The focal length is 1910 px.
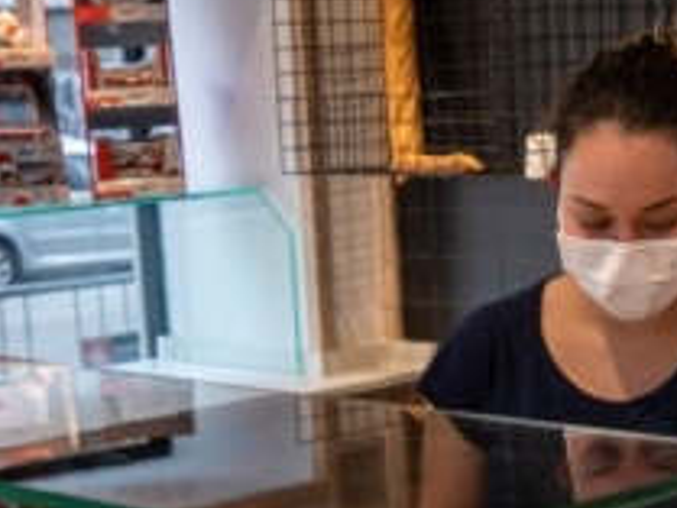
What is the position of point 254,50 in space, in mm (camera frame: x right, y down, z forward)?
(-202, -495, 4712)

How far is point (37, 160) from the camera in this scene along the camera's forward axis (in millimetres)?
4325

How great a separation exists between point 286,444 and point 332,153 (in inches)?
122

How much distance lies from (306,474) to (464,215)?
3258 millimetres

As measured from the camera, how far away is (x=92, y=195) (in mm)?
4454

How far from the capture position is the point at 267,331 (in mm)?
4618

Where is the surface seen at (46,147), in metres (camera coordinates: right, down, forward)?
(-0.65, -0.24, 4.35)

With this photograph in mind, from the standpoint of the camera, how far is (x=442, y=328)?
4.77 meters

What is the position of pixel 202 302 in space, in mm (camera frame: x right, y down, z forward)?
(-333, 121, 4753)

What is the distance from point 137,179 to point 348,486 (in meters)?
3.17

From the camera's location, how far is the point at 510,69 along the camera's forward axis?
4.39m

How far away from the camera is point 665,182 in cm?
197

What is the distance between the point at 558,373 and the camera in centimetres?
208

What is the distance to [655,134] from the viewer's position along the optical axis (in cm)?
196

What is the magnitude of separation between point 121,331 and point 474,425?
3.37 m

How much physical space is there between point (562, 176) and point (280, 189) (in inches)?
107

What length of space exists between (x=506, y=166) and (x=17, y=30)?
1145 millimetres

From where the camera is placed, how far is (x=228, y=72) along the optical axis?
479 cm
